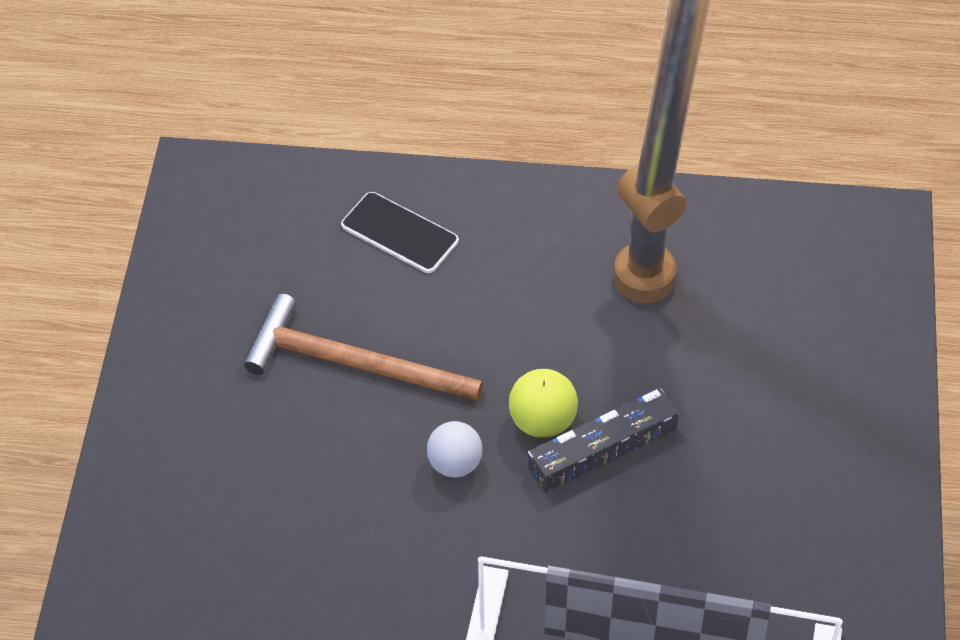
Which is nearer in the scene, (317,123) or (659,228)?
(659,228)

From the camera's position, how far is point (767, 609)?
2.239 metres

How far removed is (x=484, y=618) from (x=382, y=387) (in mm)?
366

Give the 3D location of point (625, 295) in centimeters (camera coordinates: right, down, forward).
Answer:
(18.6, -3.1, 269.1)

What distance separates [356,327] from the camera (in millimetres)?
2676

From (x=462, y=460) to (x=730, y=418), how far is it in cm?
34.4

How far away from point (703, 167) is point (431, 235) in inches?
43.88

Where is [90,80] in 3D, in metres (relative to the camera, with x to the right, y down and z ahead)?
(-0.719, -0.442, 3.893)

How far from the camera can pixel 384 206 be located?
2.781 m

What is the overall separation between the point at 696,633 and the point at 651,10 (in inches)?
75.70

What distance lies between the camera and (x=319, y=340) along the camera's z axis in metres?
2.633

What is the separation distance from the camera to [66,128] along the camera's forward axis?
12.546 ft

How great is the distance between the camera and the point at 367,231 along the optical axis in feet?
9.044

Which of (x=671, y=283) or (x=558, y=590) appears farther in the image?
(x=671, y=283)

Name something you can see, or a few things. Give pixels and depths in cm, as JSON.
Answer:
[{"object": "phone", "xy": [400, 232], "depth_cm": 275.5}, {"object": "hammer", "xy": [347, 355], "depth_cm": 262.2}]

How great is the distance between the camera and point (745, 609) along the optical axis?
224.4 cm

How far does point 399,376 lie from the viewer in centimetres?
261.1

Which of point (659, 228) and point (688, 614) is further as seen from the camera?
point (659, 228)
